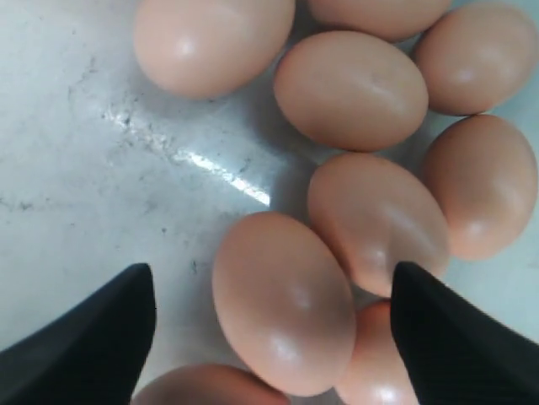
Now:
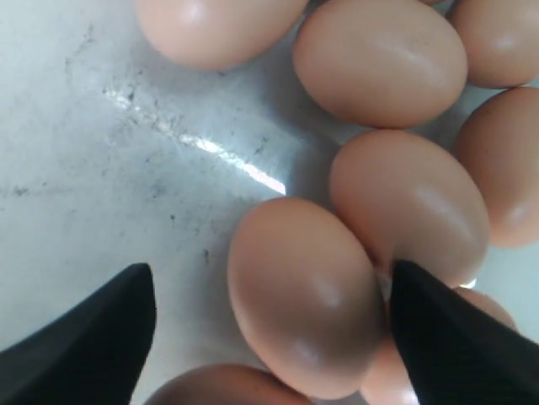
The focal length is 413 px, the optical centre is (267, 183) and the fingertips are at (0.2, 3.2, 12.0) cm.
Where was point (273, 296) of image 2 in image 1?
[255, 300]
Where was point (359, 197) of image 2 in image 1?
[332, 213]
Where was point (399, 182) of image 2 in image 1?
[369, 200]
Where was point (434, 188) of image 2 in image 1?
[400, 205]
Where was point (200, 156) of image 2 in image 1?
[190, 174]
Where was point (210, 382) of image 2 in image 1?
[194, 378]
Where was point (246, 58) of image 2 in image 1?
[231, 88]
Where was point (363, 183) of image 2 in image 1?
[336, 200]
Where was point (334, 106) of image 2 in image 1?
[311, 131]
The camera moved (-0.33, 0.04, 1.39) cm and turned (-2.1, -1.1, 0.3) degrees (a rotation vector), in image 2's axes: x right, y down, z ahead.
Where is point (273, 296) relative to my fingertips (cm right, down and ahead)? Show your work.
Same point in image 1: (255, 300)
Lens distortion: small, but the shift is too small to rely on once the turn is undone
Depth ≈ 10.6 cm
Right of the camera = (x - centre x) × depth / focal length = (273 - 267) × 10.6 / 413 = 0.2 cm
Down from the camera = (y - centre y) × depth / focal length = (296 - 183) × 10.6 / 413 = 2.9 cm
Offset = (right, down, depth) - fingertips = (0.2, 2.9, 10.6) - (0.2, 3.2, 12.0) = (0.0, -0.3, -1.4) cm
Between the fingers? yes
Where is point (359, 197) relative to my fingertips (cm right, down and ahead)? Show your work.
Same point in image 1: (332, 213)
Lens distortion: small
Corrected for the turn = (332, 213) rotated by (2.1, 1.1, -0.3) degrees = (340, 198)
Disparity in x = 340 - 359 = -19 px
Pixels from centre = 340 - 267 = 73 px
Depth = (focal length × move right - pixels from centre × move ahead) / disparity = (413 × (-0.33) - 73 × 1.39) / (-19) = (-136.29 - 101.47) / (-19) = -237.76 / (-19) = 12.5 cm
Right of the camera = (x - centre x) × depth / focal length = (359 - 267) × 12.5 / 413 = 2.8 cm
Down from the camera = (y - centre y) × depth / focal length = (197 - 183) × 12.5 / 413 = 0.4 cm
Offset = (right, down, depth) - fingertips = (2.8, 0.4, 12.5) - (0.2, 3.2, 12.0) = (2.6, -2.8, 0.5) cm
Between the fingers? no
